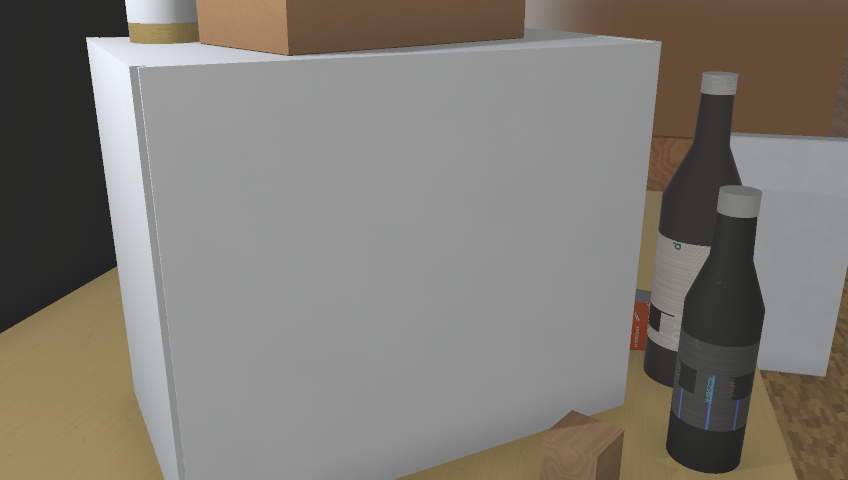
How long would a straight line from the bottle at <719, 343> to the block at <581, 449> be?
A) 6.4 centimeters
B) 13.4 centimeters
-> B
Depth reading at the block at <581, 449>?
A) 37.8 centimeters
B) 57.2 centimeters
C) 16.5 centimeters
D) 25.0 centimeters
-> B
